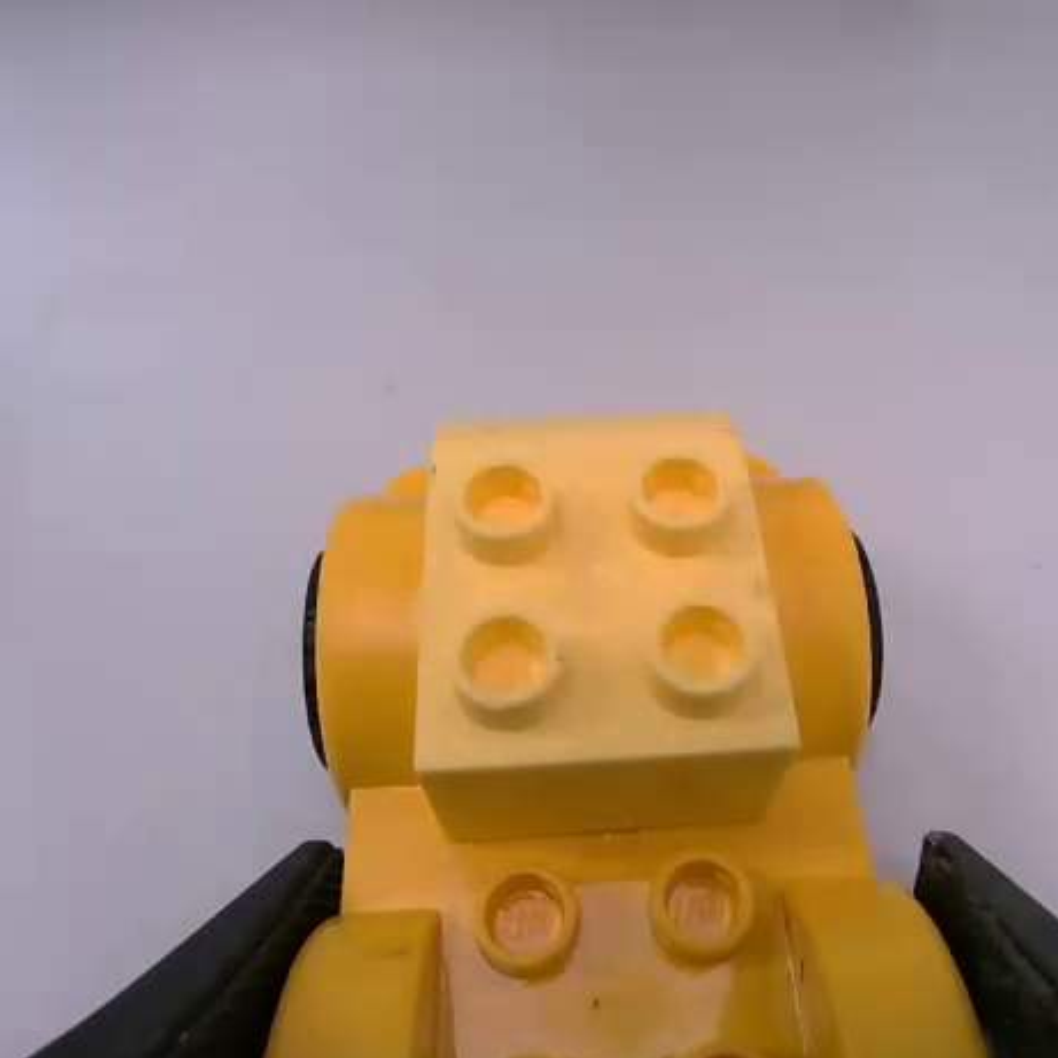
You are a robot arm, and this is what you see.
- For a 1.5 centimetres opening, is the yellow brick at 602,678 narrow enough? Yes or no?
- No.
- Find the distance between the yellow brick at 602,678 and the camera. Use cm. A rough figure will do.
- Its depth is about 8 centimetres.
